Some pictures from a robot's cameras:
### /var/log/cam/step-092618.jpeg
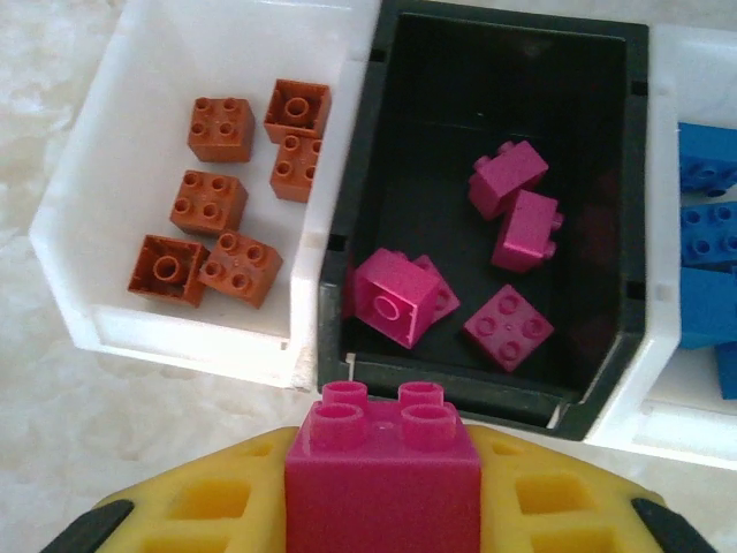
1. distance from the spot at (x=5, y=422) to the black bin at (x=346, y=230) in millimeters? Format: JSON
{"value_mm": 219}
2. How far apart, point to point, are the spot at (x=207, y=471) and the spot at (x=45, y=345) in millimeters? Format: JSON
{"value_mm": 238}
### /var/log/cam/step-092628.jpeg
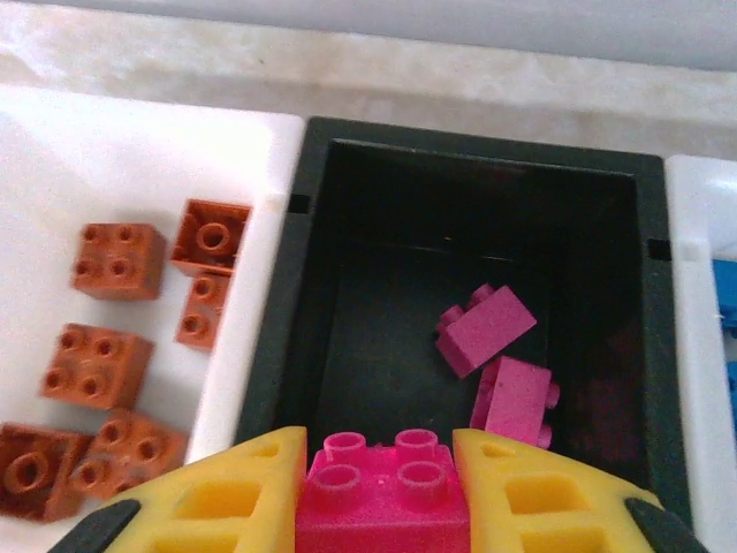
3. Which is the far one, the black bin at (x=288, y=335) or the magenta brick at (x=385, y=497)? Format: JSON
{"value": "black bin"}
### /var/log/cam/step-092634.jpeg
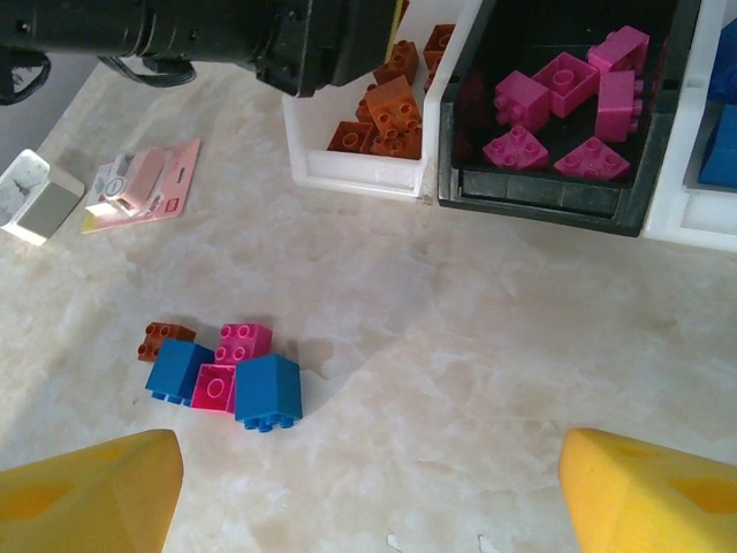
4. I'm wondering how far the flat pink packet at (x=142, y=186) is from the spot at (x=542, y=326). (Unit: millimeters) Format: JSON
{"value_mm": 393}
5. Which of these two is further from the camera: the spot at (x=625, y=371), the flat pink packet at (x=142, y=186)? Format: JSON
{"value": "flat pink packet at (x=142, y=186)"}
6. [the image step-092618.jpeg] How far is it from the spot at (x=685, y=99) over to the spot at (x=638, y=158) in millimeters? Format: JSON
{"value_mm": 73}
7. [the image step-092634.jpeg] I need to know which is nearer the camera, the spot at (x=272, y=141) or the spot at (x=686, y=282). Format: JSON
{"value": "spot at (x=686, y=282)"}
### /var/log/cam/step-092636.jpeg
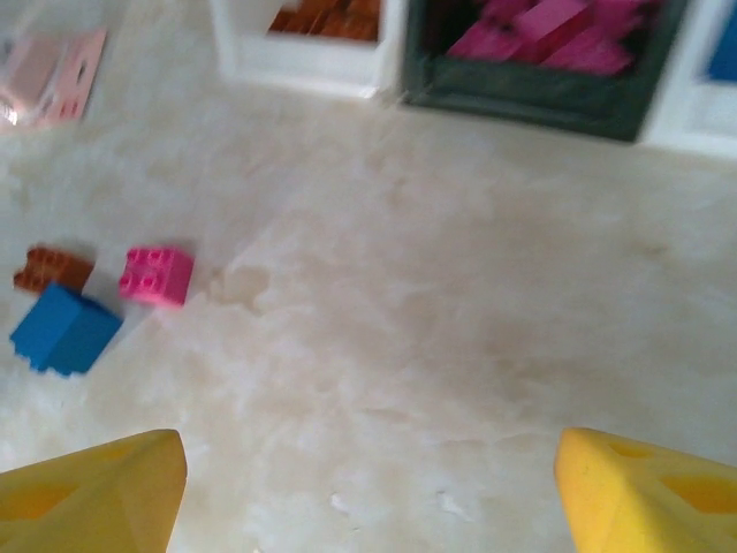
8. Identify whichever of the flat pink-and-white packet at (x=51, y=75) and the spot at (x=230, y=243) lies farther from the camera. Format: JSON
{"value": "flat pink-and-white packet at (x=51, y=75)"}
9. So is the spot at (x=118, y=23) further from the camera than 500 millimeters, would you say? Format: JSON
{"value": false}
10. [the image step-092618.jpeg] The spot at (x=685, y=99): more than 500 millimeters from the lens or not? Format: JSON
{"value": false}
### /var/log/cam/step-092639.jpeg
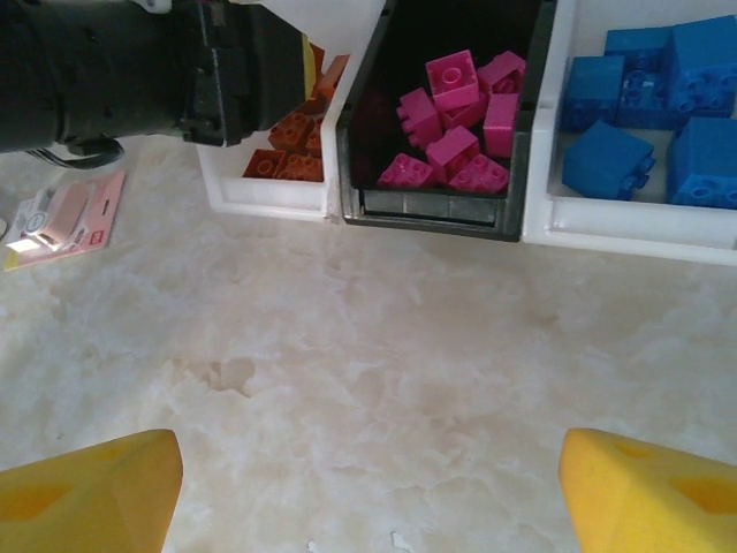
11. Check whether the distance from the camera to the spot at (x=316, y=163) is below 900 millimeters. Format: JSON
{"value": true}
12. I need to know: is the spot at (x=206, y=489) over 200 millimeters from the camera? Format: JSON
{"value": true}
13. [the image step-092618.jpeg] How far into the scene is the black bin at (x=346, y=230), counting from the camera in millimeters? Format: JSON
{"value_mm": 176}
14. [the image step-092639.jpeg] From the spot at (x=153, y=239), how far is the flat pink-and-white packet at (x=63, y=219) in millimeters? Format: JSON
{"value_mm": 109}
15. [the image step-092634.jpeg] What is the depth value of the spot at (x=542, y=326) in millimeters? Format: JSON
{"value_mm": 273}
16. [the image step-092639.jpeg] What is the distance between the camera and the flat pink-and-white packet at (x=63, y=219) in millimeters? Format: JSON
{"value_mm": 444}
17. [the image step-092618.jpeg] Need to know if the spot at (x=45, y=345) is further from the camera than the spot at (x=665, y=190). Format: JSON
{"value": true}
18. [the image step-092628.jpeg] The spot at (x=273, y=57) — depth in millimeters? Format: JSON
{"value_mm": 267}
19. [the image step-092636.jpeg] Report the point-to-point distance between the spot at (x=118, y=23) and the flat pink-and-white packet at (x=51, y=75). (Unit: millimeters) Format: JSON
{"value_mm": 70}
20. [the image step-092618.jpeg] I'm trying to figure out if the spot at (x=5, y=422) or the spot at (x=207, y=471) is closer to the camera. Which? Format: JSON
{"value": "spot at (x=207, y=471)"}
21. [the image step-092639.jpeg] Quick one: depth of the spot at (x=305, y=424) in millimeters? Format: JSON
{"value_mm": 296}
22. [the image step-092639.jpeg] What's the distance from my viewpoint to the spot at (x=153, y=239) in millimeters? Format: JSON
{"value_mm": 417}
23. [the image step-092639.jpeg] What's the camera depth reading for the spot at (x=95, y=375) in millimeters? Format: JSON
{"value_mm": 369}
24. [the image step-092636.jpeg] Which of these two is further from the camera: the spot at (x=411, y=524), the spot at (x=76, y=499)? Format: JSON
{"value": "spot at (x=411, y=524)"}
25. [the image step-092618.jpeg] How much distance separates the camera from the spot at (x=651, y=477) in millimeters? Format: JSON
{"value_mm": 219}
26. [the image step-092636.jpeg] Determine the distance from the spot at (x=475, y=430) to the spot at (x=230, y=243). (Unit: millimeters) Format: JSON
{"value_mm": 175}
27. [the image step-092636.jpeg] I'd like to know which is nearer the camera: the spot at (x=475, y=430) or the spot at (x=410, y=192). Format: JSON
{"value": "spot at (x=475, y=430)"}
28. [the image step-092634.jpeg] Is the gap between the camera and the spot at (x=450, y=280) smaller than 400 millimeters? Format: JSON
{"value": true}
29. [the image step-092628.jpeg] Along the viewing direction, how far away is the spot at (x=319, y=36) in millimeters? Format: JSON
{"value_mm": 271}
